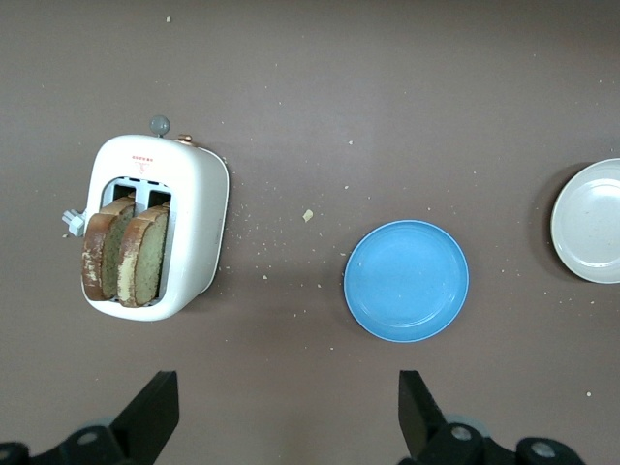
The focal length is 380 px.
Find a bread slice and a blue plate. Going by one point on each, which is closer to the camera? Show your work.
Bread slice: pixel (108, 223), depth ≈ 38.7 cm
Blue plate: pixel (405, 273), depth ≈ 60.9 cm
Depths: 38.7 < 60.9
Answer: bread slice
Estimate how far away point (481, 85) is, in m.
0.578
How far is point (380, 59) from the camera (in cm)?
57.1
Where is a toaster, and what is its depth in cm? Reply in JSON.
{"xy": [158, 170], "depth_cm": 42.8}
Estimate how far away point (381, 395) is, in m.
0.640
